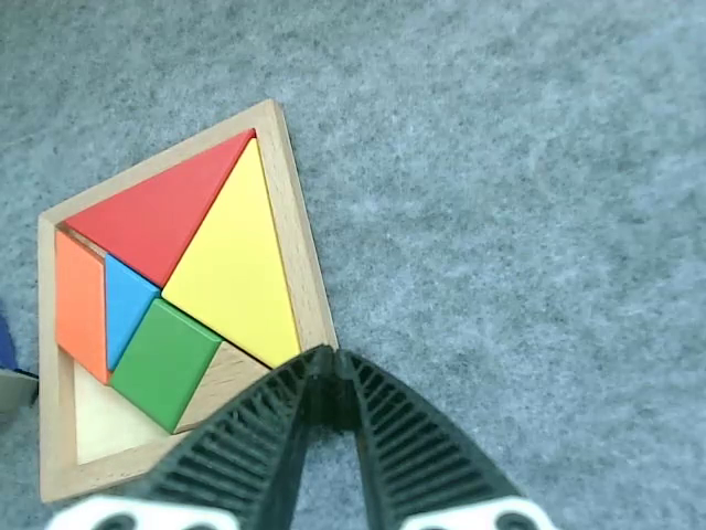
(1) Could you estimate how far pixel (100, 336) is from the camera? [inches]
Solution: That's 7.2 inches.
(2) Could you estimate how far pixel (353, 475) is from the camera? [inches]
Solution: That's 5.8 inches.
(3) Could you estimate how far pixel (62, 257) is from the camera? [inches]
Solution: That's 8.0 inches.
